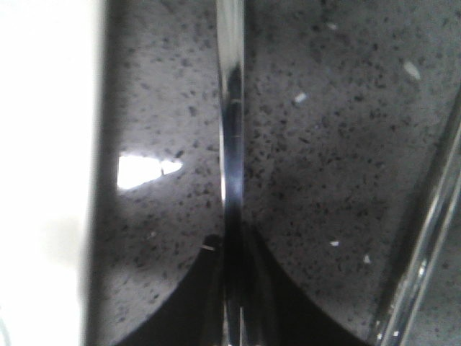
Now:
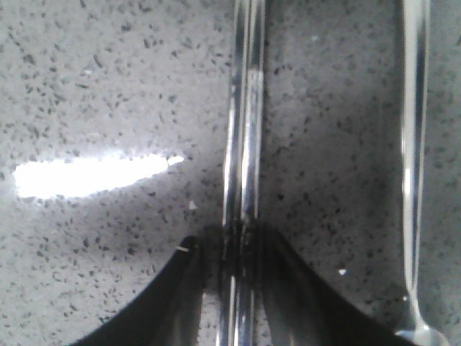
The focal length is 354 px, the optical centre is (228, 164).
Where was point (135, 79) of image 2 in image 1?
[353, 143]
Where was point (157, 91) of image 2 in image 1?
[369, 156]
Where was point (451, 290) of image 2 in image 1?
out of view
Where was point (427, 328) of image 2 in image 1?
out of view
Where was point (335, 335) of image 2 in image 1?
on the gripper
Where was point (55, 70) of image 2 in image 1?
[287, 123]
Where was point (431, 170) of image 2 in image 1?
out of view
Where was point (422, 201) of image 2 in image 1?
out of view
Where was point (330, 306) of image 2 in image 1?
on the gripper
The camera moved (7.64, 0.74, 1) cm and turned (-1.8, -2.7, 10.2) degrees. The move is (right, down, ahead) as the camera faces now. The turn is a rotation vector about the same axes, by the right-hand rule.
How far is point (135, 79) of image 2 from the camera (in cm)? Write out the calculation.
In image 1: (353, 143)
Lens distortion: small
Corrected for the turn = (353, 143) rotated by (1.8, 2.7, -10.2) degrees = (366, 108)
Disparity in x = 366 − 135 = 231 px
Pixels from centre = 366 − 228 = 138 px
Depth = (focal length × move right − pixels from centre × move ahead) ÷ disparity = (354 × 7.64 − 138 × 1) ÷ 231 = (2704.56 − 138) ÷ 231 = 2566.56 ÷ 231 = 11.1 cm
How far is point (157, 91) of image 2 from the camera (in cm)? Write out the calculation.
In image 1: (369, 156)
Lens distortion: small
Corrected for the turn = (369, 156) rotated by (1.8, 2.7, -10.2) degrees = (384, 118)
Disparity in x = 384 − 157 = 227 px
Pixels from centre = 384 − 228 = 156 px
Depth = (focal length × move right − pixels from centre × move ahead) ÷ disparity = (354 × 7.64 − 156 × 1) ÷ 227 = (2704.56 − 156) ÷ 227 = 2548.56 ÷ 227 = 11.2 cm
